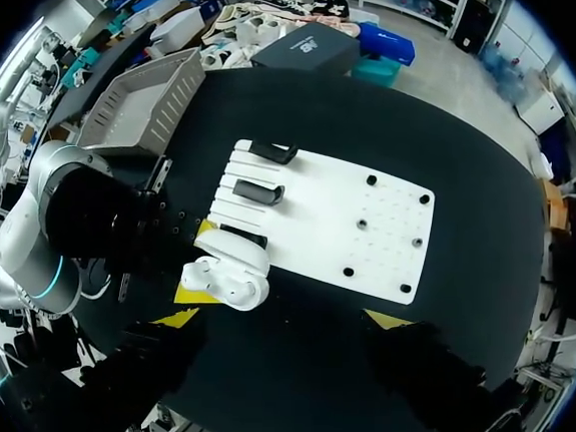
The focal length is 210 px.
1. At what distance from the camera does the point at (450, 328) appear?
Maybe 20.9 centimetres.
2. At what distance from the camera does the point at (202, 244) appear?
Maybe 11.7 centimetres.
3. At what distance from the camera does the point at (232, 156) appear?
Maybe 29.8 centimetres.
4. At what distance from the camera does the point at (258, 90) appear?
Maybe 33.4 centimetres.
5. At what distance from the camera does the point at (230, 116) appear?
Maybe 32.8 centimetres.
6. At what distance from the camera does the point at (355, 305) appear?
Maybe 24.0 centimetres.
